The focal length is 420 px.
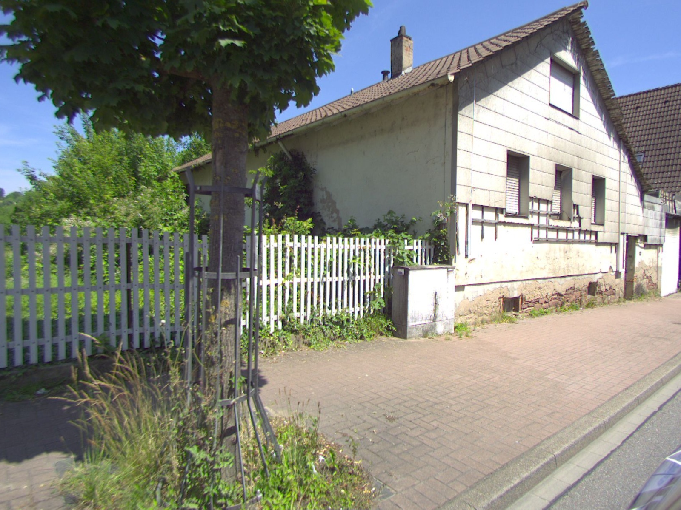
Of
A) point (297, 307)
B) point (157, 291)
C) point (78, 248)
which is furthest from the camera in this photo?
point (157, 291)

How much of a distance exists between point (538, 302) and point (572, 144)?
3696 mm

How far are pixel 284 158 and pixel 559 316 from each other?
277 inches

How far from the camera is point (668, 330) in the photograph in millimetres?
7770

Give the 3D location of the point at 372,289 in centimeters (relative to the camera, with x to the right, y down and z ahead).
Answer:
(49, 51, 640)

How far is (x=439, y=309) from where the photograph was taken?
6592mm

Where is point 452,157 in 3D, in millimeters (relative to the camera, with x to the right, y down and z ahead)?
(1873, -1564, 7029)

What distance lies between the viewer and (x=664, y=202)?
15030 millimetres

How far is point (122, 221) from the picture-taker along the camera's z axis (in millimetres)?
12570

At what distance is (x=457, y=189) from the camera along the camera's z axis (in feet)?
22.9

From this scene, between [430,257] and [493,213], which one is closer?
[430,257]

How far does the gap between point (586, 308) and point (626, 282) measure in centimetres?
386

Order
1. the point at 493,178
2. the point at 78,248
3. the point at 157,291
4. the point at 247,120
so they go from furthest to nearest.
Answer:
the point at 157,291
the point at 493,178
the point at 78,248
the point at 247,120

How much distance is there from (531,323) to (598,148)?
18.6ft

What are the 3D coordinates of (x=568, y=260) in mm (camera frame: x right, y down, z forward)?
(5391, 133, 9975)

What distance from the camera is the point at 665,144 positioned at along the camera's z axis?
19.9m

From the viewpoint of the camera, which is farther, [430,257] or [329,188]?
[329,188]

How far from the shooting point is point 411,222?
769 cm

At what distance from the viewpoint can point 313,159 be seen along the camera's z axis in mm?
10104

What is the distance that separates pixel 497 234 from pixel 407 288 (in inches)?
108

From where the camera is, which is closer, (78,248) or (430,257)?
(78,248)

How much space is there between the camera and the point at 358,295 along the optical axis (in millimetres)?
6198

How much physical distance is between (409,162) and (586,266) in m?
5.99
